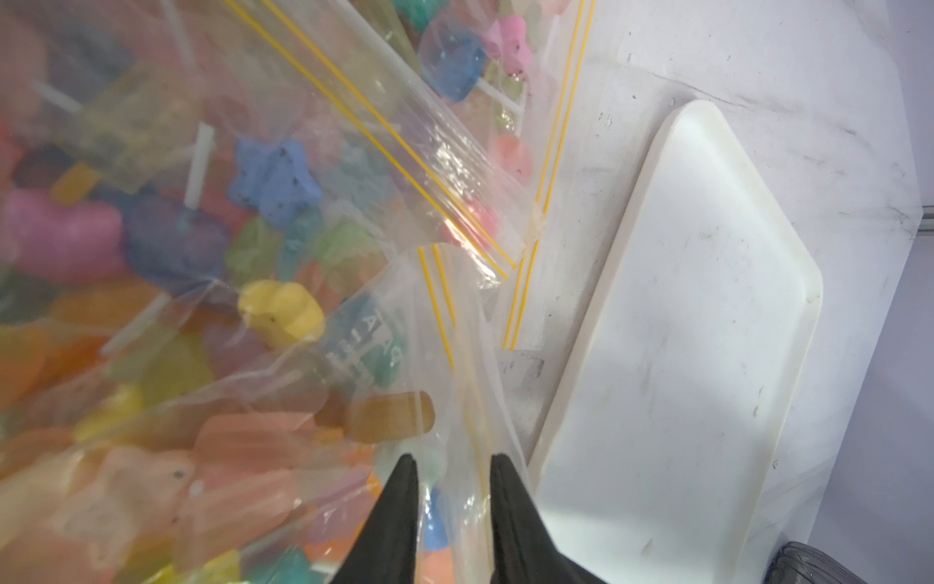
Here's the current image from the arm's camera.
lateral correction for the white tray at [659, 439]: right
side shift to align with the yellow zip strip at [361, 96]: left 1.2 in
tool-frame up/down offset to the yellow zip strip at [361, 96]: up 3.6 in
the yellow zip strip at [361, 96] distance along gripper axis: 1.9 in
